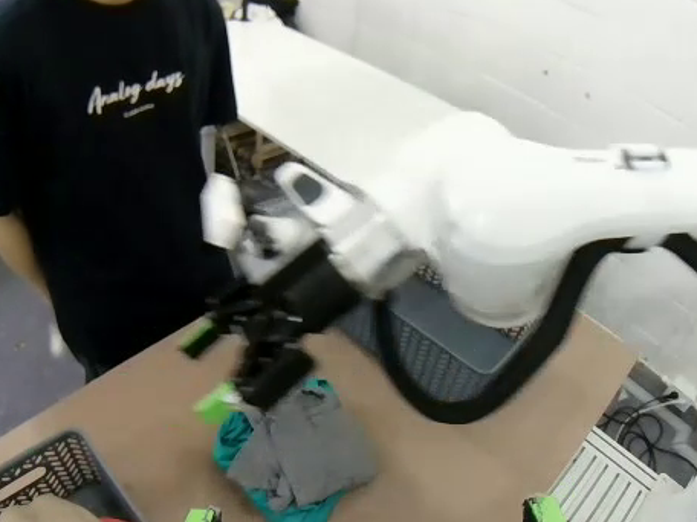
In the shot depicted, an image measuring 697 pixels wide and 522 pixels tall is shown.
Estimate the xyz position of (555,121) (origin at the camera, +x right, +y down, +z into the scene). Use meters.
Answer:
(0.749, -0.517, 1.886)

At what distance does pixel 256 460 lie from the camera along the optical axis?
0.664 metres

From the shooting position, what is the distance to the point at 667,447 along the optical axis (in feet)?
5.958

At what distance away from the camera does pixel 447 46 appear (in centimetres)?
208.0

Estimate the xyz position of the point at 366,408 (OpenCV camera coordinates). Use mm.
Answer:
(26, 218, 801)

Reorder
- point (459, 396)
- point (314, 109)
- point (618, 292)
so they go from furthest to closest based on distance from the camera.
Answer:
point (618, 292) → point (314, 109) → point (459, 396)

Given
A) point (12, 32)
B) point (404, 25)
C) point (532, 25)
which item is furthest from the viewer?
point (404, 25)

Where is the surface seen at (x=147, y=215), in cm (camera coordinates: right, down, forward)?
(-30.3, -7.1, 80.3)

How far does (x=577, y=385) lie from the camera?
88.2 centimetres

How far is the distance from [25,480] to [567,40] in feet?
6.324

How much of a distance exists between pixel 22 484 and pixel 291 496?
1.112ft

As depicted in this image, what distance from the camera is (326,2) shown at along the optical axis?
2.431 meters

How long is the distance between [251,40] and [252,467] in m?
1.617

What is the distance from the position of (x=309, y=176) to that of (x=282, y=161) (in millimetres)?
2335

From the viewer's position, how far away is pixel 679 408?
6.267 feet

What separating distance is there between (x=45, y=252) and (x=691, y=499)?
3.597ft

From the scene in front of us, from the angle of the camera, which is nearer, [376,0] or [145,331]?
[145,331]

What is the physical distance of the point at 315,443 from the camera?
69.2 cm

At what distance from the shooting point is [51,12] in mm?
567

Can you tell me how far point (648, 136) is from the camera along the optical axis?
165.1 centimetres

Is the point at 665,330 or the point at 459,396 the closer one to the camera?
the point at 459,396

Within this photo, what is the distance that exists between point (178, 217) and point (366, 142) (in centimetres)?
66.5

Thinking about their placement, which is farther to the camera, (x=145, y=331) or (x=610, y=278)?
(x=610, y=278)
